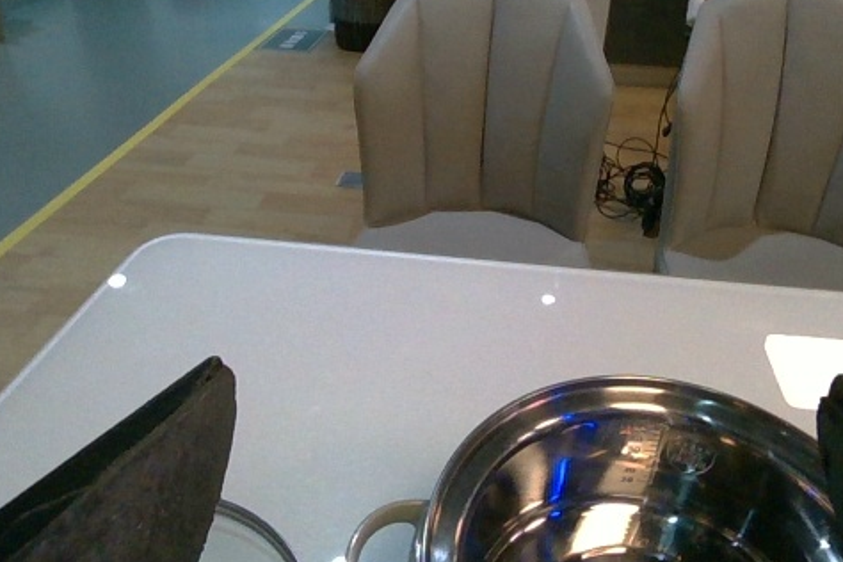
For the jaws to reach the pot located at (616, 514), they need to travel 3.3 in to the right, 10.8 in down and 7.9 in forward.
